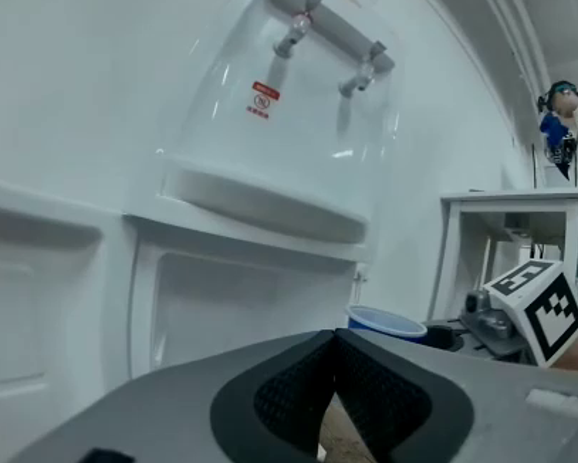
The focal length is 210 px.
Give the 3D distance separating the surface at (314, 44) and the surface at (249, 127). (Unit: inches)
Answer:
approximately 7.2 inches
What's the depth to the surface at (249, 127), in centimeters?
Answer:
approximately 23.7 centimeters
